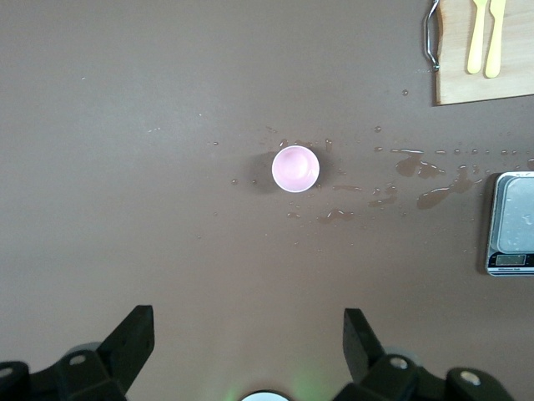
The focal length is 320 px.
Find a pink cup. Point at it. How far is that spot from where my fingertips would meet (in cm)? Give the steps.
Where the fingertips would meet: pixel (249, 326), depth ≈ 16.4 cm
Pink cup: pixel (295, 164), depth ≈ 57.5 cm
Forward = object depth − fingertip depth = 57.5 − 16.4 = 41.1 cm
Right of the fingertips ≈ 5.7 cm
Down from the fingertips ≈ -13.1 cm
Straight-line distance = √(forward² + right² + down²) = √(41.1² + 5.7² + (-13.1)²) = 43.5 cm
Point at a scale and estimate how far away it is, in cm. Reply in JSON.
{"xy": [511, 240], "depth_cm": 59.3}
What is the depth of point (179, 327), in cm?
68.9
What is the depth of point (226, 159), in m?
0.61
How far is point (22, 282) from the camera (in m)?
0.67
